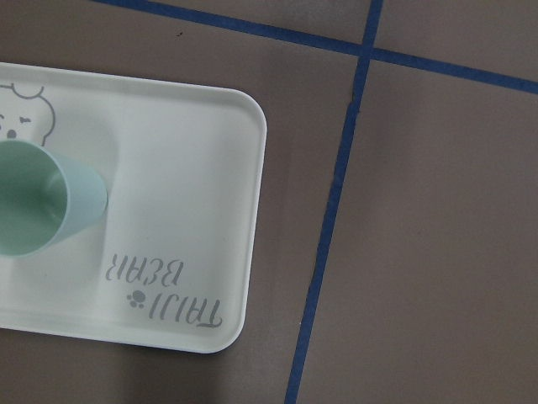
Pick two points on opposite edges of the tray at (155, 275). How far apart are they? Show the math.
Actual size ≈ 22.7 cm
Opposite edges: (105, 340), (135, 79)
Size in pixels = √((135 − 105)² + (340 − 79)²) = 263 px
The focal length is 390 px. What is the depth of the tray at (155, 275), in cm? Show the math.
Distance from the camera = focal length × actual size / size in pixels = 390 × 22.7 / 263 = 33.7 cm
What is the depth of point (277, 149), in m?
0.335
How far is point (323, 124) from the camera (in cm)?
33.5
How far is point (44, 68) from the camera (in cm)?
32.9
